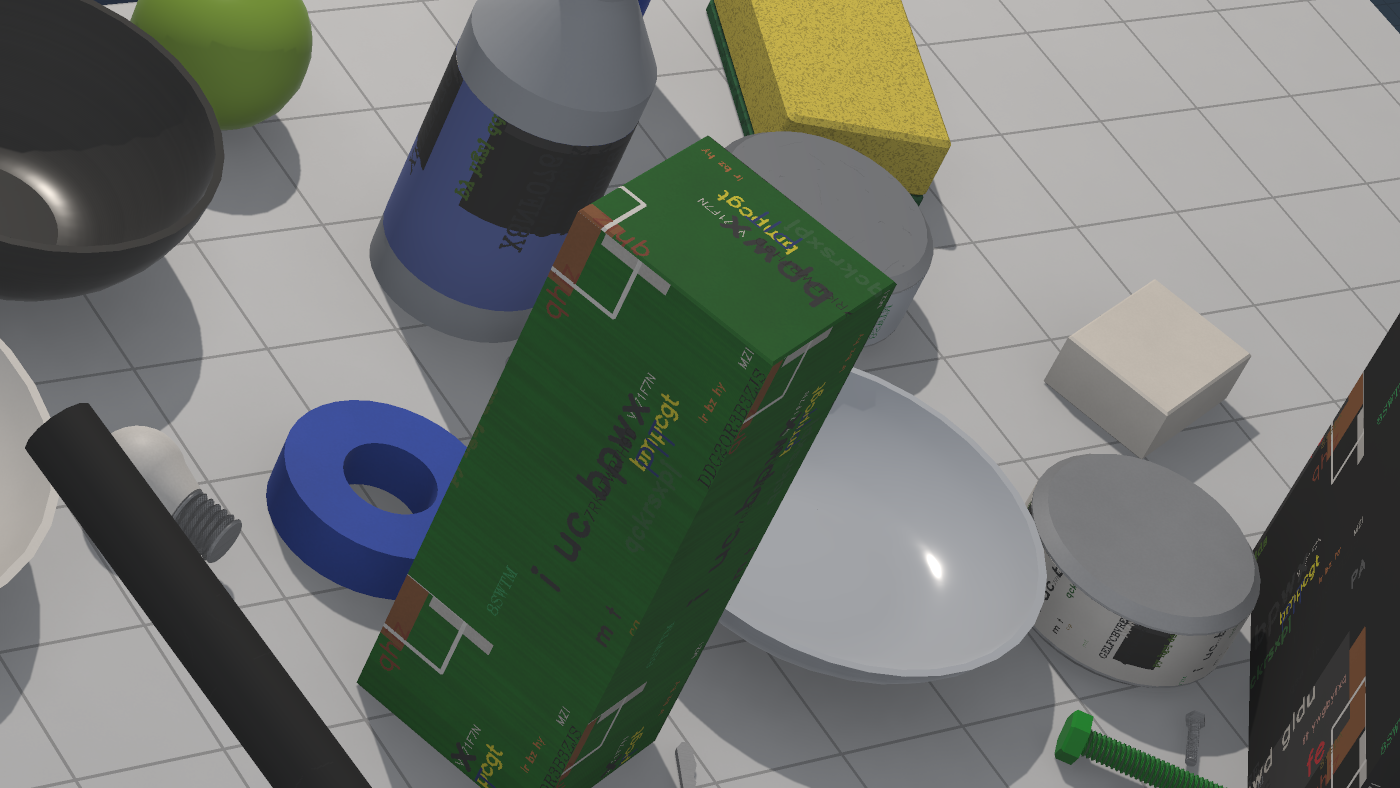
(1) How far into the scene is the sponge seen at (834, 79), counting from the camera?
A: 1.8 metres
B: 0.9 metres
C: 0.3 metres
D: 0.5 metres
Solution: A
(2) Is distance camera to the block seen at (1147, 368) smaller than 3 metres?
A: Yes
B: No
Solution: A
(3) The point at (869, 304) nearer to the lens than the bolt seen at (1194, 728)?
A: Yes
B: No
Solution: A
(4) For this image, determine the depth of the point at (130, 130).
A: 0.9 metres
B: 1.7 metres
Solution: B
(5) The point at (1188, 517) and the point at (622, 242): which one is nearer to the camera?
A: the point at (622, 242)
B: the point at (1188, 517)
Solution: A
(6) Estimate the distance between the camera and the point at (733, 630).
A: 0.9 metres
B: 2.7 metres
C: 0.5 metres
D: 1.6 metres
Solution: D
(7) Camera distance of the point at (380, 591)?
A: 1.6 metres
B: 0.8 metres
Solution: A
